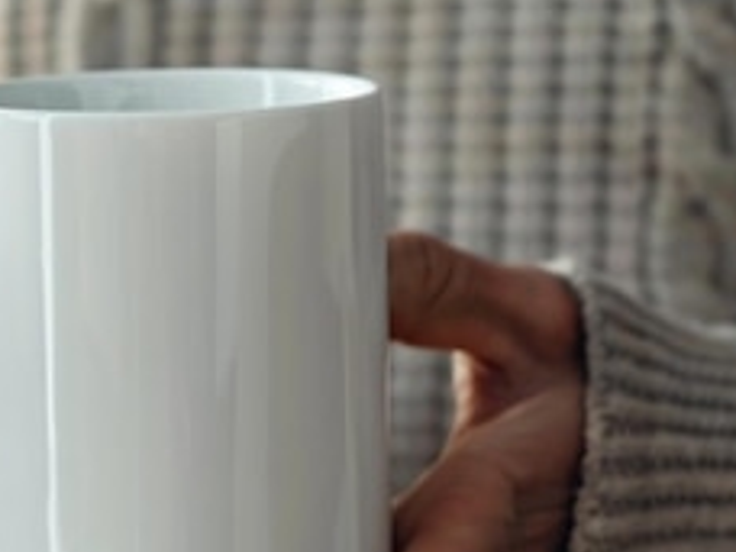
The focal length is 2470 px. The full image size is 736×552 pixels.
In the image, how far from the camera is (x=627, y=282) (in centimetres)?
73

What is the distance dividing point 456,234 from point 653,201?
0.19 feet

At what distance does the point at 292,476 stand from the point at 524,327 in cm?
12

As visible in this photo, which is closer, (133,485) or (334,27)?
(133,485)

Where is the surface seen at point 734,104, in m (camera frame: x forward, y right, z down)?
(0.73, 0.11, -0.05)

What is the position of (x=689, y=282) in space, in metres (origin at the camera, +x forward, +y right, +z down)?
(0.73, 0.09, 0.00)

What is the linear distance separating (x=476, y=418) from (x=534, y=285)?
0.04 metres

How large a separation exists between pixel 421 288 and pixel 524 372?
0.17 ft

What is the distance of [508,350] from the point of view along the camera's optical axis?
0.60 meters

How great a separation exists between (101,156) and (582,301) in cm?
17

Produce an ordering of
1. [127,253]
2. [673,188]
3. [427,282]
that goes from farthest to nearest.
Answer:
[673,188] > [427,282] > [127,253]

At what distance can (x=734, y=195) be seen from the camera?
2.39 ft

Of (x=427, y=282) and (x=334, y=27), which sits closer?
(x=427, y=282)

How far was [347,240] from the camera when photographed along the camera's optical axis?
1.61ft

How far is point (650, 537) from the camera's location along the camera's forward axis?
604 millimetres

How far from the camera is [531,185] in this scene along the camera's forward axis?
2.40 feet

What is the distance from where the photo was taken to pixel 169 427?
479mm

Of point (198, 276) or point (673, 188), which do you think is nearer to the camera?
point (198, 276)

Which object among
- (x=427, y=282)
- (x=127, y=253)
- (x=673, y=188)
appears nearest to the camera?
(x=127, y=253)

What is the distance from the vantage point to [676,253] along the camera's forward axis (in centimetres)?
73

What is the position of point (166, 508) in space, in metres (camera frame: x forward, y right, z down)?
(0.48, -0.04, 0.05)

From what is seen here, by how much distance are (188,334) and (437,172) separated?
268mm

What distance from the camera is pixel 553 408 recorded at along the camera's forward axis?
1.93 feet
